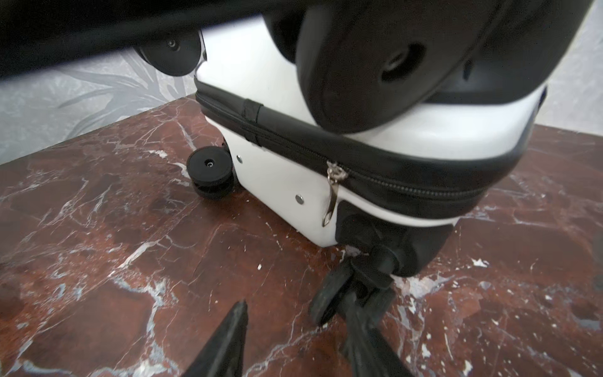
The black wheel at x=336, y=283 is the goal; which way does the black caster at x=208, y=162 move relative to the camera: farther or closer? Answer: Closer
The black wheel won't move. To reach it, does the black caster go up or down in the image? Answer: Down
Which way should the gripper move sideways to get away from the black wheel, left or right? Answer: Left
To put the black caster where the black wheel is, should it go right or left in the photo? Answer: Right
